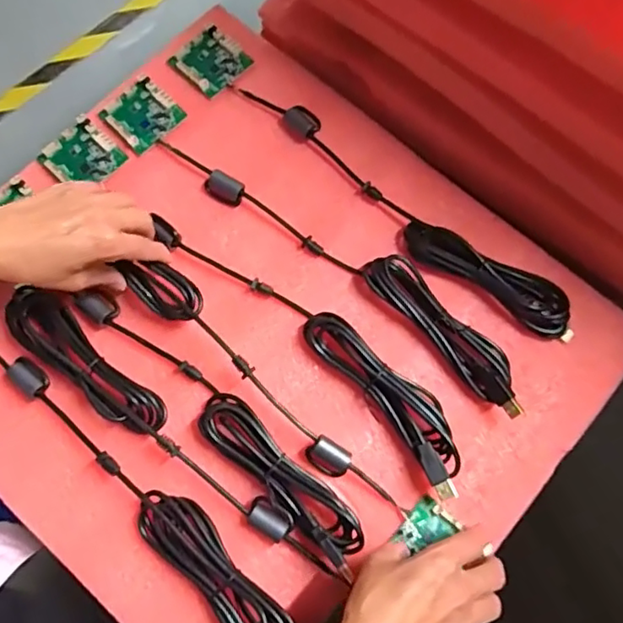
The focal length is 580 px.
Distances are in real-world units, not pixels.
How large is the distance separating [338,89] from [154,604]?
466mm

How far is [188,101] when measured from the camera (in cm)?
53.1

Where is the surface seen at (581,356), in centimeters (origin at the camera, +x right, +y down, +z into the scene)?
(22.1, 3.7, 47.4)

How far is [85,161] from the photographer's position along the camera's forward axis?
1.684 ft

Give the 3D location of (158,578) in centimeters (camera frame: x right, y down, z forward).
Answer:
(-11.1, 19.3, 41.8)

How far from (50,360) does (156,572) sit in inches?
7.06

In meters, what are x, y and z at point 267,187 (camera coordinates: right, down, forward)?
(-0.039, -0.109, 0.508)

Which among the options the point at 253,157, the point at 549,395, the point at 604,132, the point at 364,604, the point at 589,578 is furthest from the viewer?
the point at 589,578

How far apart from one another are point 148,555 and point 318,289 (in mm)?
240

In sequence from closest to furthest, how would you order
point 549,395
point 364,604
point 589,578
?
point 364,604
point 549,395
point 589,578

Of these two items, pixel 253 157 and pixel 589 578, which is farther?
pixel 589 578

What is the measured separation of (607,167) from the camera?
0.442 m

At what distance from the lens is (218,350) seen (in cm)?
46.9

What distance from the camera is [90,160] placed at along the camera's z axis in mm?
512

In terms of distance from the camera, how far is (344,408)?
459 mm

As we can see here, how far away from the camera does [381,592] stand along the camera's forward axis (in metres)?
0.343

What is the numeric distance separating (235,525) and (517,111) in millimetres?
396

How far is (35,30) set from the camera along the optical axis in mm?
1326

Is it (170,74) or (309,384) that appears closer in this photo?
(309,384)

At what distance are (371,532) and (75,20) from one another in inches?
53.84

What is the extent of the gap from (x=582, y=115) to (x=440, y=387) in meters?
0.231

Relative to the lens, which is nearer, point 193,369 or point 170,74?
point 193,369

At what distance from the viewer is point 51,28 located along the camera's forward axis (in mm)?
1335
